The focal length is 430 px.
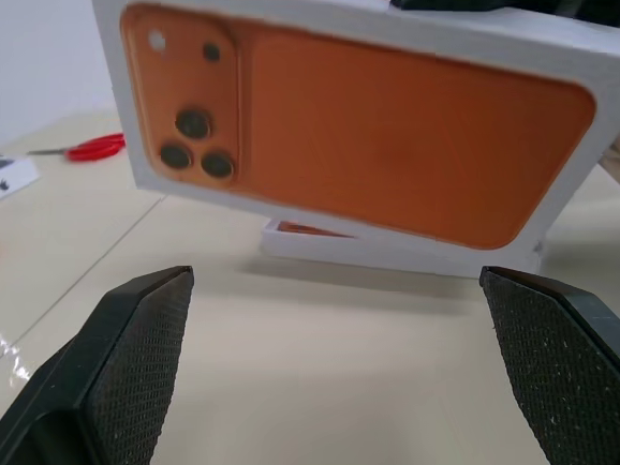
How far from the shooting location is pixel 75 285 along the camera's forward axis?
292 millimetres

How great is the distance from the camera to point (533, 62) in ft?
0.453

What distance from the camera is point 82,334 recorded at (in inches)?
2.54

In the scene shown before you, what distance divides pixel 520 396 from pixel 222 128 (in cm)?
14.6

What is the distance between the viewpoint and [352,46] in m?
0.145

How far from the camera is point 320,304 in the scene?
24.5 cm

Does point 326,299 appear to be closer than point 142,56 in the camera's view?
No

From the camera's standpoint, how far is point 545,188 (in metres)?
0.165

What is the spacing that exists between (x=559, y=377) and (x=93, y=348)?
7.6 centimetres

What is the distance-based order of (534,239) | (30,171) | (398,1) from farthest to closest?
(30,171)
(534,239)
(398,1)

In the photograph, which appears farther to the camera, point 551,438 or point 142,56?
point 142,56

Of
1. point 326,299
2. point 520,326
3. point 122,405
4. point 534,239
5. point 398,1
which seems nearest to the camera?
point 122,405

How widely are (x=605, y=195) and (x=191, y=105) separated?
31.8 cm

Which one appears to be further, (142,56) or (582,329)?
(142,56)

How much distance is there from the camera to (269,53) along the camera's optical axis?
15.3 cm

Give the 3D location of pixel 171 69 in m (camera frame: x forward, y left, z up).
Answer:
(0.167, 0.055, 0.065)

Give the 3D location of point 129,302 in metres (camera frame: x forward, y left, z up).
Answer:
(0.071, 0.031, -0.012)

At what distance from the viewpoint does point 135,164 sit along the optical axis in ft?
0.680

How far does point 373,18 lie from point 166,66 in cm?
8.3

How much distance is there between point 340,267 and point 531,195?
0.436 ft

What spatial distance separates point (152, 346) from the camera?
0.075m

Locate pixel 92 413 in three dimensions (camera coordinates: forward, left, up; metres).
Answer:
(0.055, 0.029, -0.024)
